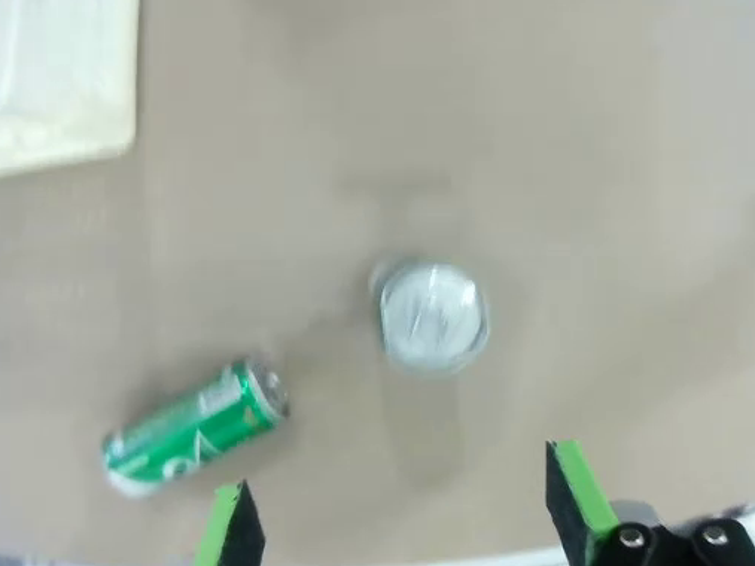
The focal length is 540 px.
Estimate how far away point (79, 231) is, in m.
0.33
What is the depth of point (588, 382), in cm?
40.4
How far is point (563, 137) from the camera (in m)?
0.38
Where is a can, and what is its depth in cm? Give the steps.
Pixel: (241, 404)
Opposite edges: (178, 401), (210, 460)
Apparent span = √((210 − 178)² + (460 − 401)²) = 67 px
Real span ≈ 4.3 cm
Distance = focal length × real span / apparent span = 540 × 4.3 / 67 = 34.7 cm
